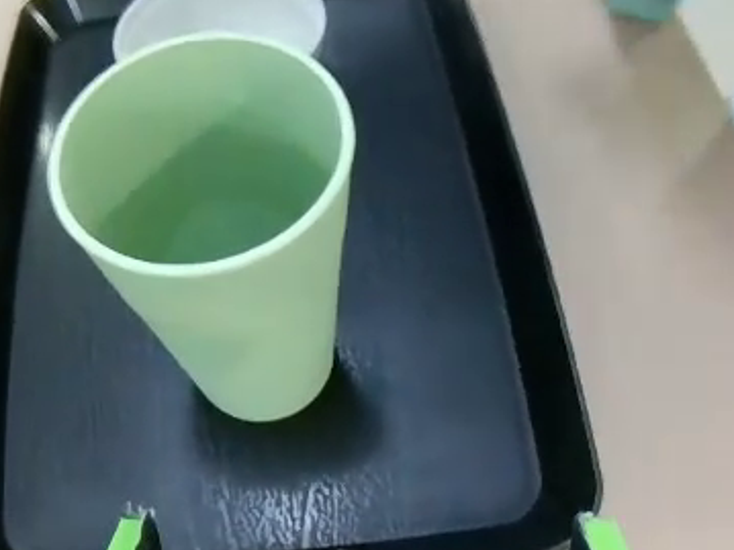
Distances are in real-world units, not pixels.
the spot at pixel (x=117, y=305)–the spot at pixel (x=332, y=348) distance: 12.1 cm
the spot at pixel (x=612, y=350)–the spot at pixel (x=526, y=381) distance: 4.9 cm
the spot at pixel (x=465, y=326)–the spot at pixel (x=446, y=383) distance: 3.1 cm
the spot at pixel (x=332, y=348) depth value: 31.3 cm
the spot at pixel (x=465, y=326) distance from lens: 35.5 cm
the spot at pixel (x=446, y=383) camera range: 34.0 cm
